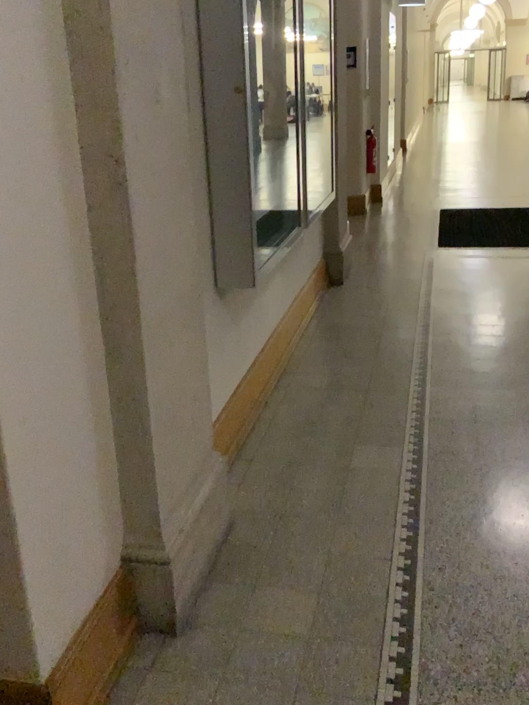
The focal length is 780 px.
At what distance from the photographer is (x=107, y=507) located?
2139 millimetres

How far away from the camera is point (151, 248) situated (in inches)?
81.5

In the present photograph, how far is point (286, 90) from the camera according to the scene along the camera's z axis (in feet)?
12.6

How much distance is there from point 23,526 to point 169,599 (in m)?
0.66

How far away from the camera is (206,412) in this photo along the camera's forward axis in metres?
2.81

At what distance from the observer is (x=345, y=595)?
237cm

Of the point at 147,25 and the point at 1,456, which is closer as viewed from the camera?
the point at 1,456

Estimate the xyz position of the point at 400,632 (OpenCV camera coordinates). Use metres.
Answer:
(0.38, 0.78, 2.21)

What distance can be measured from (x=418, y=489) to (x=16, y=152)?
1953 millimetres

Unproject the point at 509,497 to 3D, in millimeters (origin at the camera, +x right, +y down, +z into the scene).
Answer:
(887, 521, 2842)

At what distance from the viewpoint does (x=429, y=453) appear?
319 centimetres

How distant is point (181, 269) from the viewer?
2.27 meters

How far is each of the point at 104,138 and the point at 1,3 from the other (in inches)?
15.5

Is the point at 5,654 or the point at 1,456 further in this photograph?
the point at 5,654

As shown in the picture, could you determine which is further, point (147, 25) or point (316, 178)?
point (316, 178)

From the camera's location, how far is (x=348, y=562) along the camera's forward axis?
8.28ft

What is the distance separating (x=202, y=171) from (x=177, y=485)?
3.62 ft

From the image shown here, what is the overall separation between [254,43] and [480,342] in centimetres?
210

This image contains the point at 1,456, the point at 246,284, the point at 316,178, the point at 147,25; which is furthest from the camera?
the point at 316,178

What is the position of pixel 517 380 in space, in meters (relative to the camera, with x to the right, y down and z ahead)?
(1.26, 0.13, 3.88)

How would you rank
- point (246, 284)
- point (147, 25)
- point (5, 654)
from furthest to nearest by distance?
point (246, 284) → point (147, 25) → point (5, 654)

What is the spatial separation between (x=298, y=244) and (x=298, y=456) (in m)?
1.62

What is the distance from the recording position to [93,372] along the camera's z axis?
200cm
